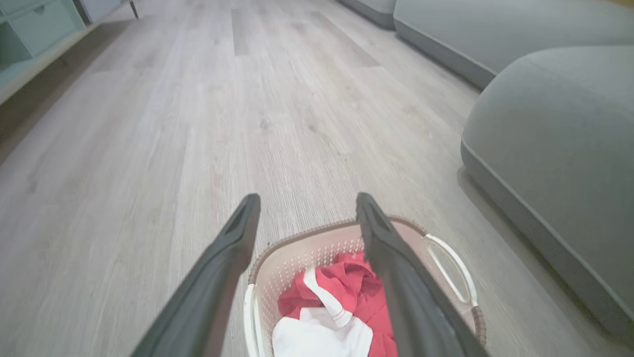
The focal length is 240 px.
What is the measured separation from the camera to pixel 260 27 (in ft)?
5.93

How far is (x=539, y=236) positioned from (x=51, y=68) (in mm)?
2267

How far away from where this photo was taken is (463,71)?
1.11 meters

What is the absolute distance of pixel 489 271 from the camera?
0.51 m

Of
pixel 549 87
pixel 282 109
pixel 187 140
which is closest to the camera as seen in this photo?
pixel 549 87

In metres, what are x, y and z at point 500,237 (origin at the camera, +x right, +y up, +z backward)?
(0.446, -0.161, -0.566)

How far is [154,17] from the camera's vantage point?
2078 mm

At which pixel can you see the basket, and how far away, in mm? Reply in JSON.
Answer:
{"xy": [297, 239], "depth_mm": 398}

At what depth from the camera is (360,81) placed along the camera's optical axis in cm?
116.1

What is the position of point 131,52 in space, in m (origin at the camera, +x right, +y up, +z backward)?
(-1.144, 0.736, -1.465)

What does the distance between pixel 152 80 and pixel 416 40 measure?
1441mm

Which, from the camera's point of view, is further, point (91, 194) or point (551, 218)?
point (91, 194)

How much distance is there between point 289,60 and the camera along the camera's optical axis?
1.33 metres

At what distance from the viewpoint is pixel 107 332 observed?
433mm

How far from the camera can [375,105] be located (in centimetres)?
99.3

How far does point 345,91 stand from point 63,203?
3.424 feet

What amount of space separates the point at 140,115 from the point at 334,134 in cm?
77.3
